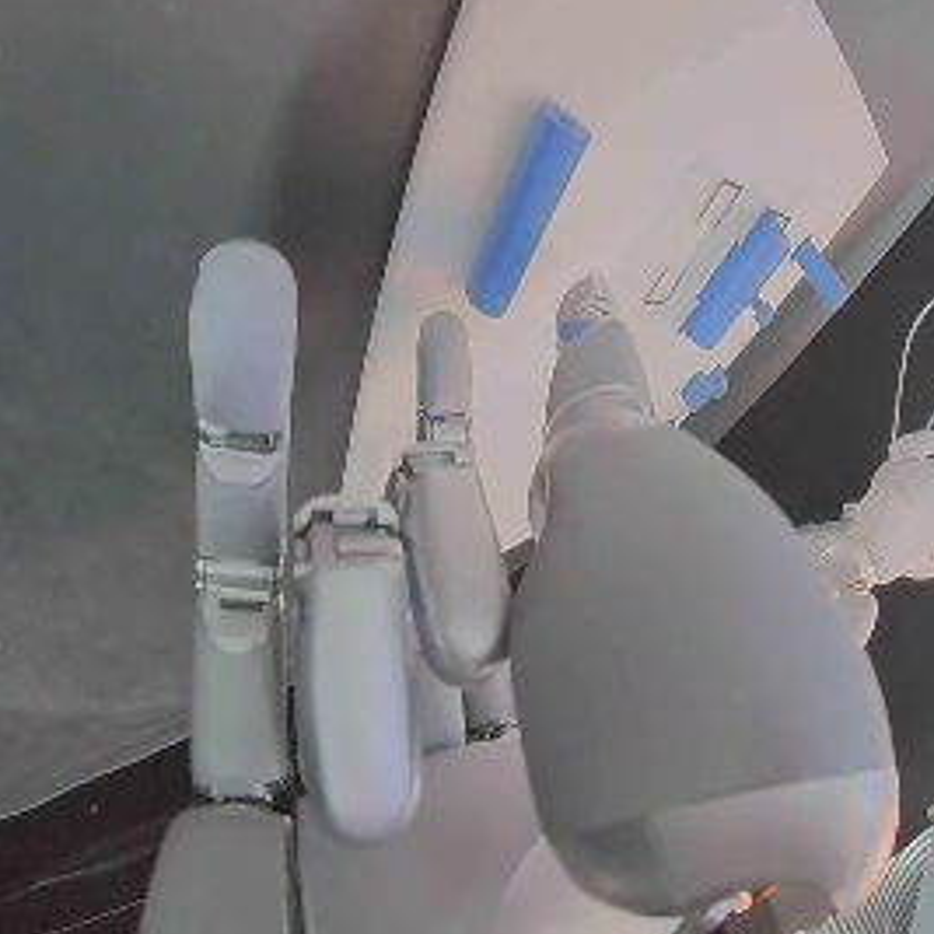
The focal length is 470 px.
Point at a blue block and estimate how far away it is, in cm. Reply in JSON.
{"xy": [554, 145], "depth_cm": 10.1}
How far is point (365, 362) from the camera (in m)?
0.138
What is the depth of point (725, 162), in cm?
16.8
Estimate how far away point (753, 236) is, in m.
0.185
